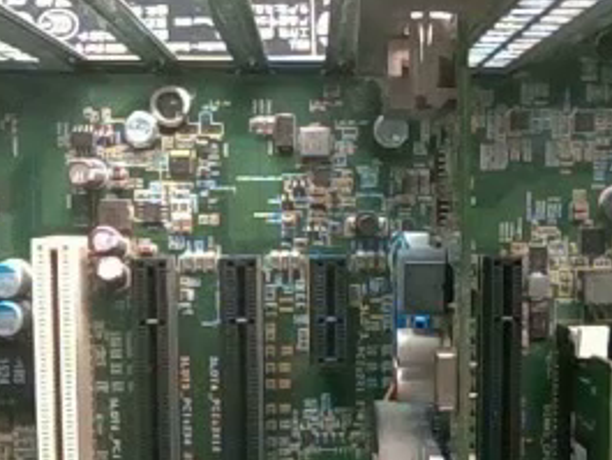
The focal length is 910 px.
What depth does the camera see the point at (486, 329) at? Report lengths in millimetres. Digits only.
215

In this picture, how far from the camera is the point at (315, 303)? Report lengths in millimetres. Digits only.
216

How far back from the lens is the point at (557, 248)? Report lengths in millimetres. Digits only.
217

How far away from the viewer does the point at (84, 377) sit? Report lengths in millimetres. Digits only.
213

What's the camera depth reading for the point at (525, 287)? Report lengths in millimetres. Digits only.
217

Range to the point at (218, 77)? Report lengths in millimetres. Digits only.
218

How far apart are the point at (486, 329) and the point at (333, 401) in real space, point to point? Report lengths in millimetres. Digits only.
41

